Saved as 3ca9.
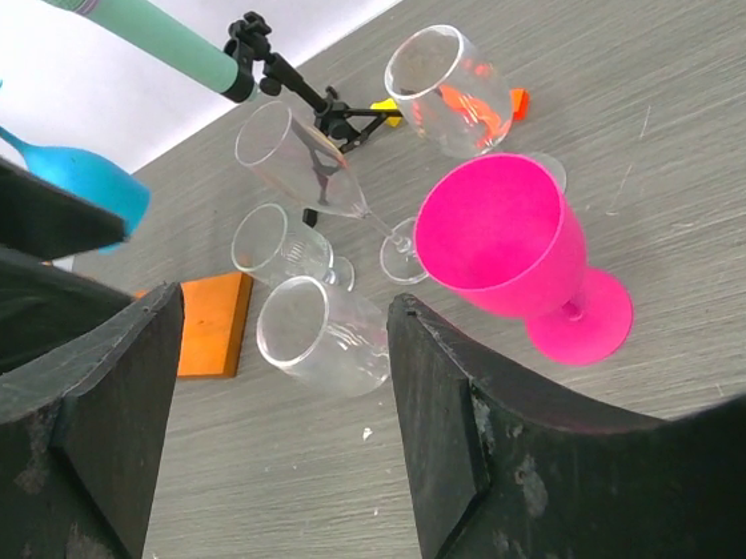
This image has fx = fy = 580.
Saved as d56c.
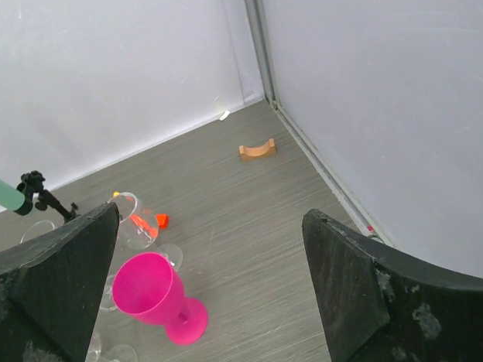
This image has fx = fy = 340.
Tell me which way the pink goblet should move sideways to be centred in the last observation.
Right
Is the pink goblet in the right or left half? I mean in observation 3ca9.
Right
